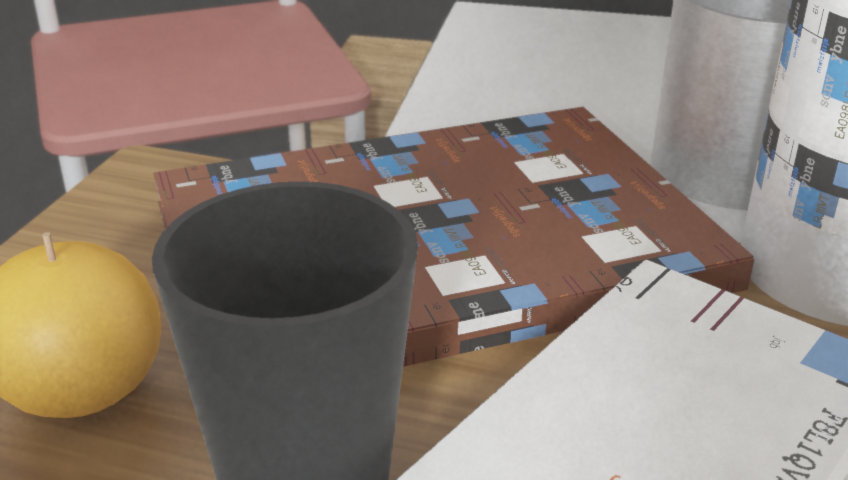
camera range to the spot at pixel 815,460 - 0.289 metres.
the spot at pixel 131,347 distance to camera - 0.342 metres.
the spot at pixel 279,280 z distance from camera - 0.310 metres.
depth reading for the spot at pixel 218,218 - 0.291 metres.
